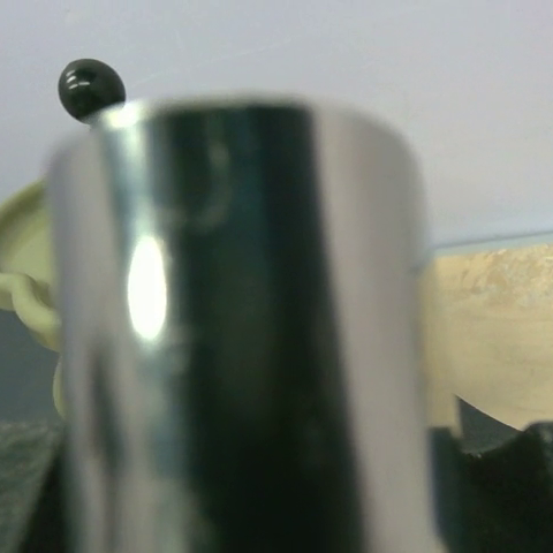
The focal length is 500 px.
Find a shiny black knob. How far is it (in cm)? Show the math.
Pixel: (89, 86)
Edges: (60, 101), (115, 72)
Size in the image = √((115 − 60)² + (101 − 72)²) = 62 px
Real size ≈ 2.7 cm
Depth = focal length × real size / size in the image = 500 × 2.7 / 62 = 21.8 cm
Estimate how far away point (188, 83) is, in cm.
47.4
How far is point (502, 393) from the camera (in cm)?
40.6
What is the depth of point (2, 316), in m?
0.60
